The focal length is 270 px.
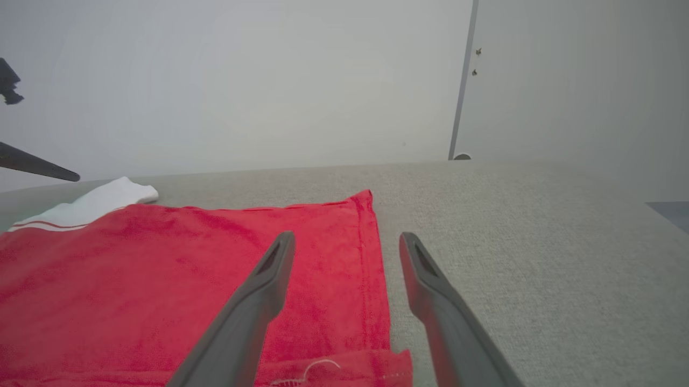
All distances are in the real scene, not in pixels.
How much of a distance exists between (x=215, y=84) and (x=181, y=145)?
0.17 m

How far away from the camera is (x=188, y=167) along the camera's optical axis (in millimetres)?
622

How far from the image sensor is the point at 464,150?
1.916 feet

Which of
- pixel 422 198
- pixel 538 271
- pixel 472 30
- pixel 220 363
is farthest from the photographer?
pixel 472 30

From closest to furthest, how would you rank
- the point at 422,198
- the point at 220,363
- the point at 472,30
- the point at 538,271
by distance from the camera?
the point at 220,363 < the point at 538,271 < the point at 422,198 < the point at 472,30

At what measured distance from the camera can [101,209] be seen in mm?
324

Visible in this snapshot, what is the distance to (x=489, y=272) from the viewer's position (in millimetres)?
210

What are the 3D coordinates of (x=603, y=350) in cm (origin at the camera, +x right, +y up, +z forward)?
(16.2, -10.0, 15.8)

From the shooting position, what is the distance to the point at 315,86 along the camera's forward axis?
1.702 ft

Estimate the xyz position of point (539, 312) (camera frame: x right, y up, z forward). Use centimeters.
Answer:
(13.6, -8.4, 18.1)

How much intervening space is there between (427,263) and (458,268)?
0.14m

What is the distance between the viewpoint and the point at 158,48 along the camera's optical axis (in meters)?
0.48

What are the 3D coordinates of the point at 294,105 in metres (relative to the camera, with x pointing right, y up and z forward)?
(-0.100, 0.176, 0.539)

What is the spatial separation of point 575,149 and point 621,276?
474mm

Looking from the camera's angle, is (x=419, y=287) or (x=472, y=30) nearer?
(x=419, y=287)

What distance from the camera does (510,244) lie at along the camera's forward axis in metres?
0.23

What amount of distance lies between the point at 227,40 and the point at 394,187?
0.41 metres

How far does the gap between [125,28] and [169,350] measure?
22.52 inches

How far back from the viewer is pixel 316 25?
461 millimetres

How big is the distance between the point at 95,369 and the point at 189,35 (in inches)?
20.37

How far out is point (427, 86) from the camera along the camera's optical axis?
511 millimetres

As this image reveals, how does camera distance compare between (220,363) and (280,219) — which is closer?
(220,363)
